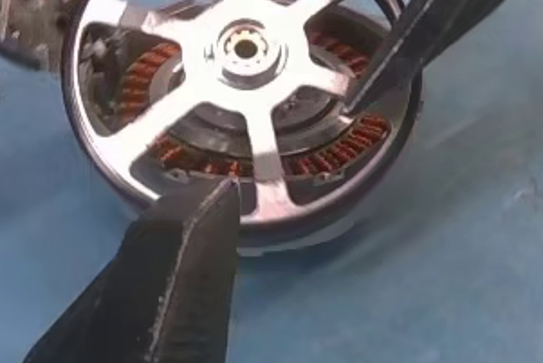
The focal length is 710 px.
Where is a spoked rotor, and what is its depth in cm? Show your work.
Position in the image: (213, 89)
Opposite edges: (80, 5), (406, 138)
Apparent span = sqrt((406 - 80)^2 + (138 - 5)^2) = 352 px
True span ≈ 8.5 cm
Depth = focal length * true span / apparent span = 710 * 8.5 / 352 = 17.1 cm
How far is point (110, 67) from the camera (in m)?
0.174
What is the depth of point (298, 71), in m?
0.168
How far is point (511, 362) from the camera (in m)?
0.166
